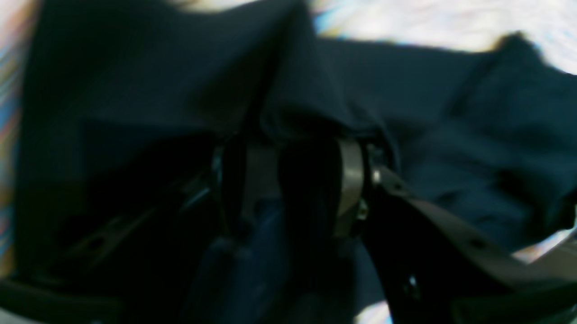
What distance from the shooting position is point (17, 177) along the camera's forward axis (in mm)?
95

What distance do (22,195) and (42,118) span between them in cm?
3.2

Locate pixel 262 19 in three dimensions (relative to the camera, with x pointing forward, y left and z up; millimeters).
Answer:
(122, 15, 73)

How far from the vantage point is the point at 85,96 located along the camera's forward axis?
4.00 inches

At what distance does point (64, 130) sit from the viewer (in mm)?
100

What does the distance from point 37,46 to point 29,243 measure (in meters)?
0.079

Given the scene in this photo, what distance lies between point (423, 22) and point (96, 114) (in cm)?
20.7

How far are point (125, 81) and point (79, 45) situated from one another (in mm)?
20

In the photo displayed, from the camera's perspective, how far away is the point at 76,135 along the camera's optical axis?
102mm

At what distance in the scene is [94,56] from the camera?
0.101m

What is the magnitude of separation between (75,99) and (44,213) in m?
0.049

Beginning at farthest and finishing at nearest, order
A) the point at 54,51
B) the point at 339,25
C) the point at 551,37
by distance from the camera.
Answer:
the point at 551,37 > the point at 339,25 > the point at 54,51

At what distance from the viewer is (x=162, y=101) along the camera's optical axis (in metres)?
0.111

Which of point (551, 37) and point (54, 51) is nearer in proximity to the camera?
point (54, 51)

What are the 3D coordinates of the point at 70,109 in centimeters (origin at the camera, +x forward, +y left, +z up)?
(10.0, 9.2, 2.3)

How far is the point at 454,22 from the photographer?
0.183 metres

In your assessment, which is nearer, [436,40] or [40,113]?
[40,113]

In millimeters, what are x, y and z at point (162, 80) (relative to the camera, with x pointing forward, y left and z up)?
(111, 60, 39)

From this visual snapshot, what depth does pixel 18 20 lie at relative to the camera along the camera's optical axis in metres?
0.095

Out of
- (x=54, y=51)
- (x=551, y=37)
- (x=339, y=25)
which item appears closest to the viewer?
(x=54, y=51)

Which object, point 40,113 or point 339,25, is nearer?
point 40,113

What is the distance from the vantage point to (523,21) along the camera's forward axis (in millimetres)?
207

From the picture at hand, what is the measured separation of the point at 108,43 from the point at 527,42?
299mm
